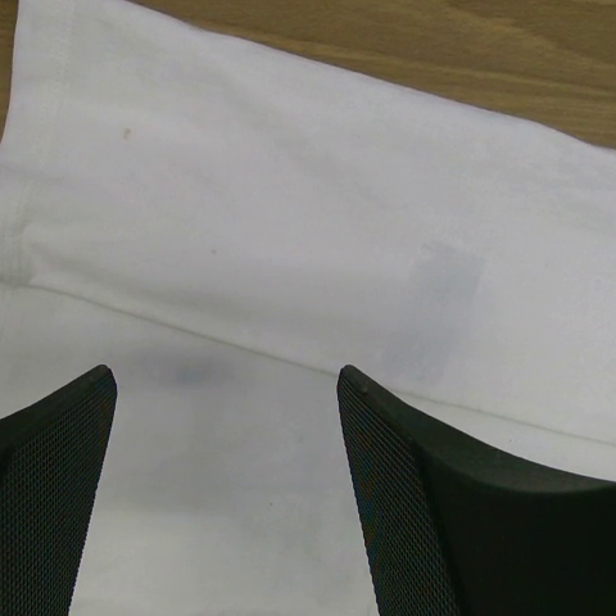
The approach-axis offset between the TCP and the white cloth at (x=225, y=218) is 9 centimeters.
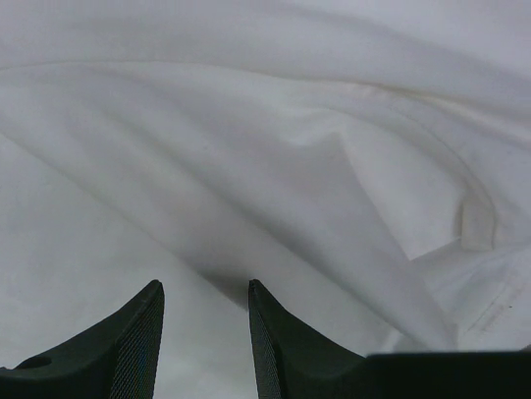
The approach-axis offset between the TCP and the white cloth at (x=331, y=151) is 4 centimeters.
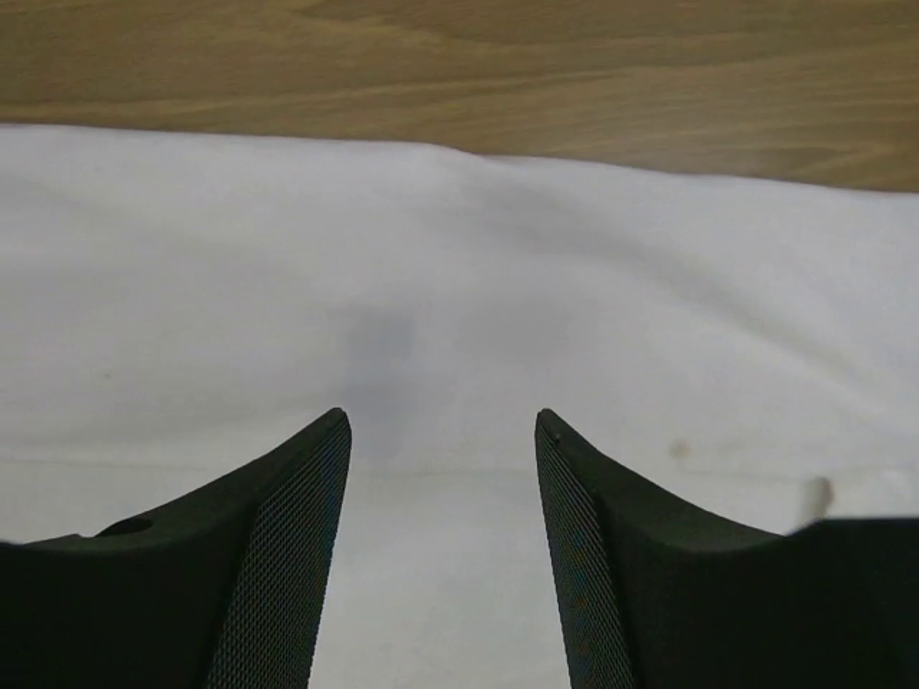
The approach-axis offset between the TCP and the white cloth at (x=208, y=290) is 7 centimeters.
